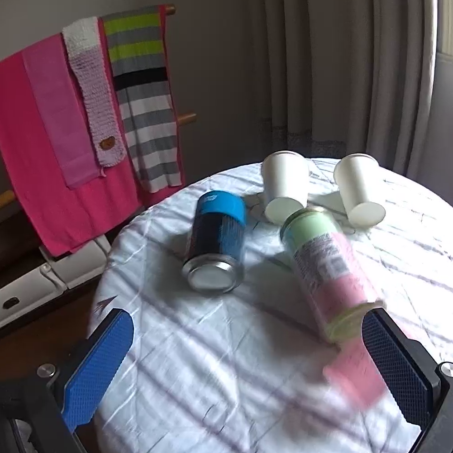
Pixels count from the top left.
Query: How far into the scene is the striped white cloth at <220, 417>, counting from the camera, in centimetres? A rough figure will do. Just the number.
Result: 20
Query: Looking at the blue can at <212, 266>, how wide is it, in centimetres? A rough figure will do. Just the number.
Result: 6
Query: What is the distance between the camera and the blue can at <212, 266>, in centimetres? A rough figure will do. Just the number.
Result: 27
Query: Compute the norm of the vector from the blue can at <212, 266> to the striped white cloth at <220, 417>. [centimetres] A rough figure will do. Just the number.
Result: 14
